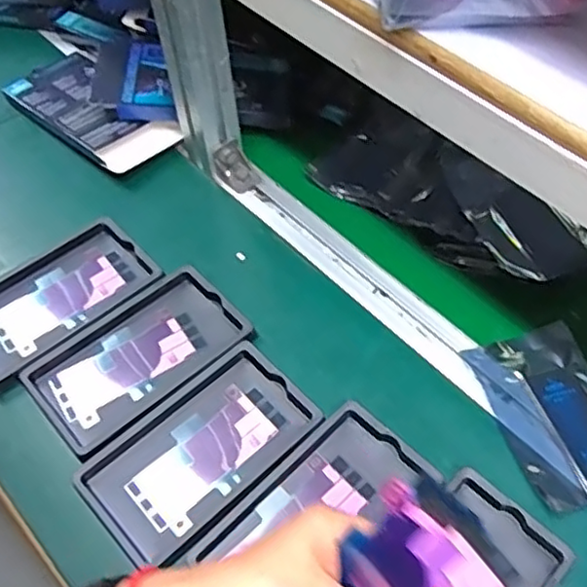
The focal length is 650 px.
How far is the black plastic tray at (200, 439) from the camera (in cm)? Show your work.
Endpoints: (110, 532), (292, 382)
Real span ~ 17.0 cm
Span in the image = sqrt((292 - 110)**2 + (532 - 382)**2) = 236 px
Depth = focal length * real span / span in the image = 650 * 17.0 / 236 = 46.8 cm
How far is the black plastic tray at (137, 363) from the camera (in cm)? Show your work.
Endpoints: (51, 423), (221, 294)
Real span ~ 16.9 cm
Span in the image = sqrt((221 - 51)**2 + (423 - 294)**2) = 213 px
Depth = focal length * real span / span in the image = 650 * 16.9 / 213 = 51.6 cm
